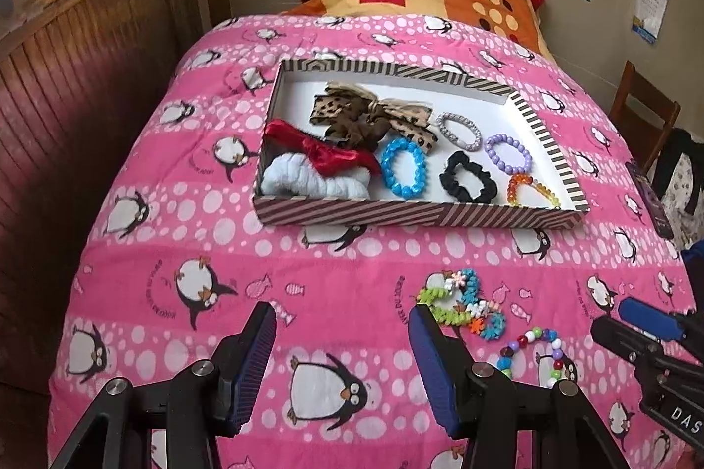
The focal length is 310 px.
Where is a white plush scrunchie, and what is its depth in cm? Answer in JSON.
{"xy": [290, 172], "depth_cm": 21.6}
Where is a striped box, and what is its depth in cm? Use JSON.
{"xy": [274, 210], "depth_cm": 22.6}
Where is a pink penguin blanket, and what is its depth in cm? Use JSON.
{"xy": [343, 463], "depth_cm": 15.7}
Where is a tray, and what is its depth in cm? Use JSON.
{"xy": [494, 107], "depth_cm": 37.4}
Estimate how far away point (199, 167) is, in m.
0.268
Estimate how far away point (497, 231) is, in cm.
26.1
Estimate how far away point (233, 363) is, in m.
0.080
